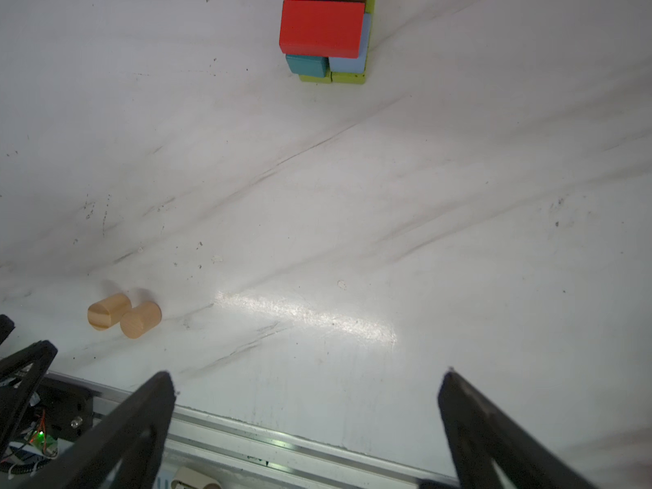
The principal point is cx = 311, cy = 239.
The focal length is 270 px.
Express the tan cylinder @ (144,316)'s location in a fingertip-centered frame whose axes match the camera (x right, y down, z forward). Units: cm.
=> [-17.5, 3.6, 20.5]
